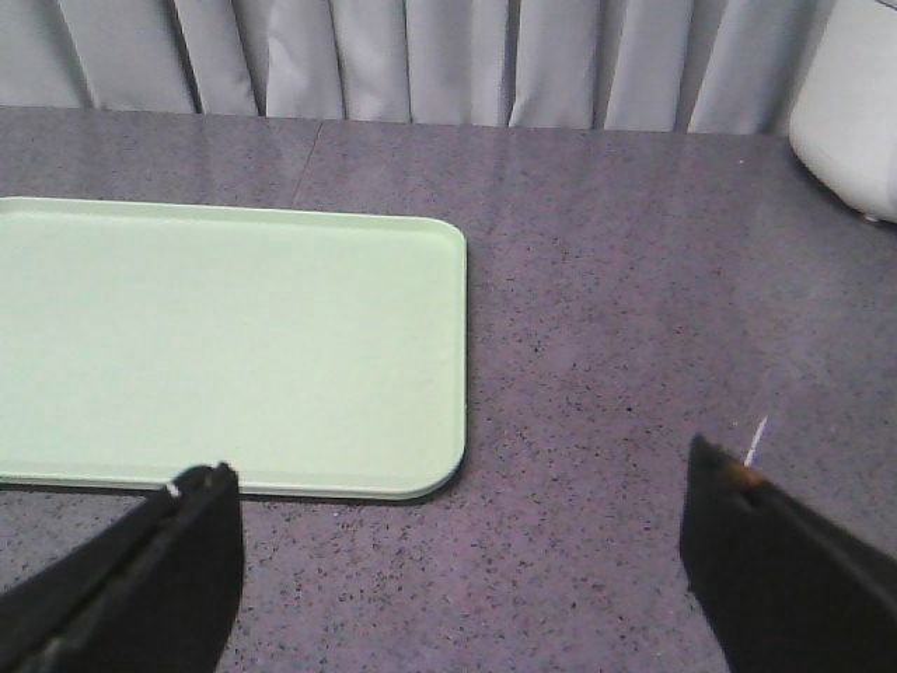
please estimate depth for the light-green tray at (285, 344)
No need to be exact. 17 inches
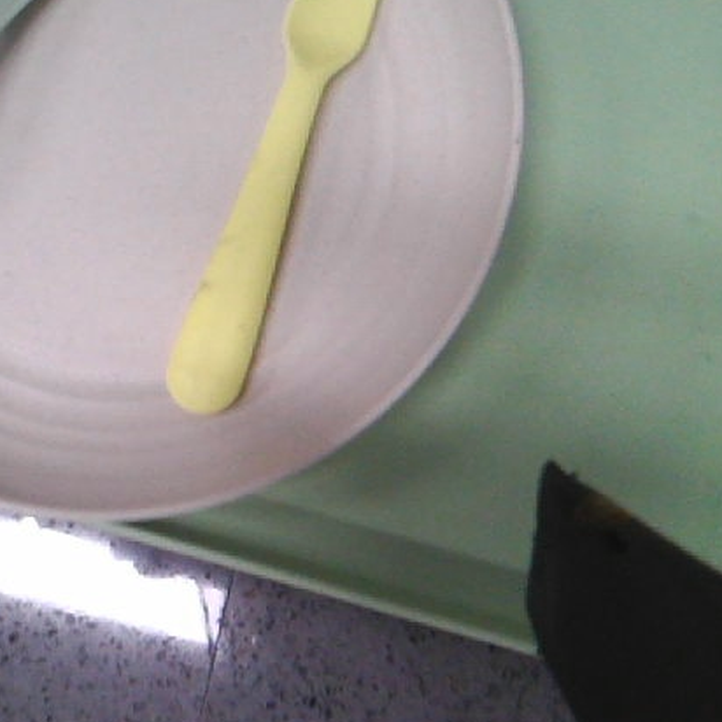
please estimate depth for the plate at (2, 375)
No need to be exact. 10 inches
